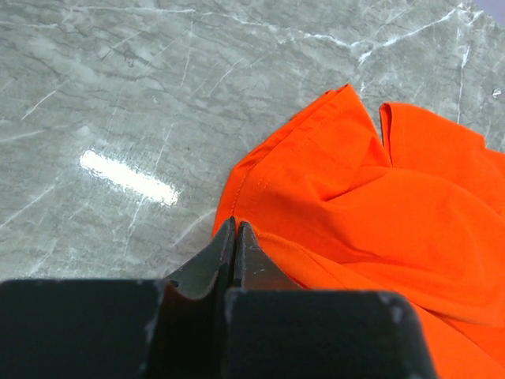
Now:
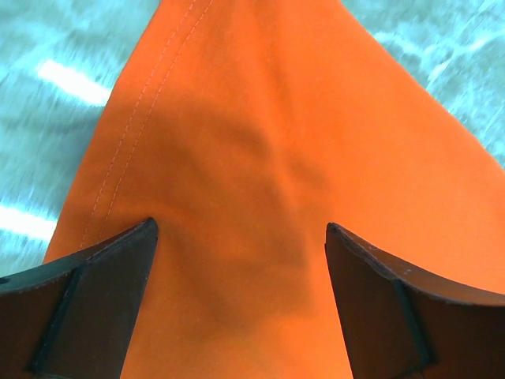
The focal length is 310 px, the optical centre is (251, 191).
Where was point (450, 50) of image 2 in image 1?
[371, 45]
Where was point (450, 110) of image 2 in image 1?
[380, 82]
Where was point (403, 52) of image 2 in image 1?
[336, 44]
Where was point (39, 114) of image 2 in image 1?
[122, 70]
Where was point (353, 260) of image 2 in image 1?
on the gripper
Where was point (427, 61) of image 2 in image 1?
[355, 50]
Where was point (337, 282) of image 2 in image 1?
on the gripper
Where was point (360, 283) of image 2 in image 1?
on the gripper
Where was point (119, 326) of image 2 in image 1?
on the gripper
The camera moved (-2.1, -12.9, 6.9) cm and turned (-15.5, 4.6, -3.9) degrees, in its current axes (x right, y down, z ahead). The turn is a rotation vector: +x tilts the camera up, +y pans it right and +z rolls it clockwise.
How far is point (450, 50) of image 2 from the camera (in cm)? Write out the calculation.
In image 1: (371, 45)
Lens distortion: small
With the camera's turn undone = (371, 45) rotated by (15.5, -4.6, 3.9) degrees = (376, -58)
Disparity in y = -58 - 50 = -108 px
Pixels from centre = -58 - 191 = -249 px
Depth = (focal length * move down - pixels from centre * move ahead) / disparity = (310 * (-12.9) - (-249) * 6.9) / (-108) = (-3999 - (-1718.1)) / (-108) = -2280.9 / (-108) = 21.1 cm
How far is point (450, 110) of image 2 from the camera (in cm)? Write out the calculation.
In image 1: (380, 82)
Lens distortion: small
With the camera's turn undone = (380, 82) rotated by (15.5, -4.6, 3.9) degrees = (378, -9)
Disparity in y = -9 - 110 = -119 px
Pixels from centre = -9 - 191 = -200 px
Depth = (focal length * move down - pixels from centre * move ahead) / disparity = (310 * (-12.9) - (-200) * 6.9) / (-119) = (-3999 - (-1380)) / (-119) = -2619 / (-119) = 22.0 cm
